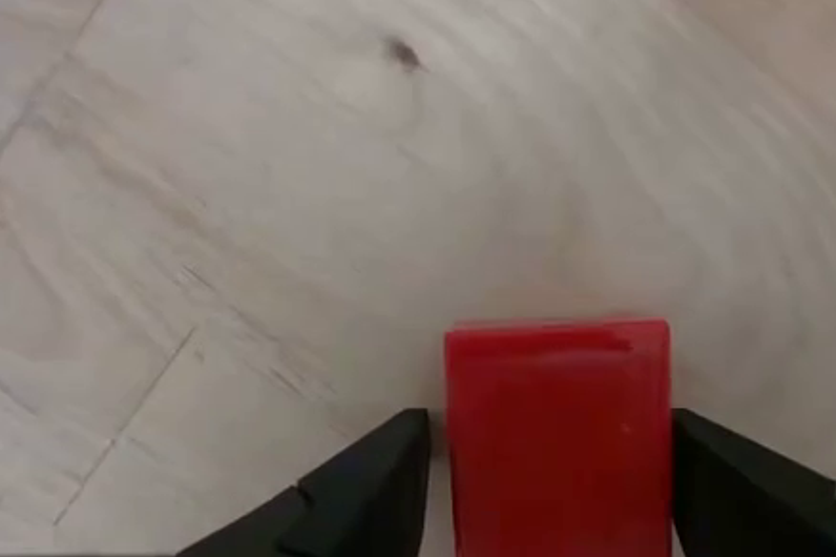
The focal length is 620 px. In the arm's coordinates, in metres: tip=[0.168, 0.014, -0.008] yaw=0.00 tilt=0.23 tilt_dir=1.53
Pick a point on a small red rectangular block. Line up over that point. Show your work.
Small red rectangular block: at (560, 388)
Where the gripper would land: (544, 432)
Gap right in the picture ≈ 0.001 m
Gap up in the picture ≈ 0.011 m
Picture right, in the arm's axes = (cos(yaw), sin(yaw)) = (cos(0.00), sin(0.00)) = (1.000, 0.000)
Picture up, in the arm's axes = (-sin(yaw), cos(yaw)) = (0.000, 1.000)
Move = gap right × picture right + gap up × picture up = 0.001 × (1.000, 0.000) + 0.011 × (0.000, 1.000) = (0.001, 0.011) m
Target = tip + move = (0.168, 0.014) + (0.001, 0.011) = (0.169, 0.025) m
Distance to move = √(0.001² + 0.011²) = 0.011 m
Lined up before the move (within 0.02 m)? 0.011 < 0.02, so yes
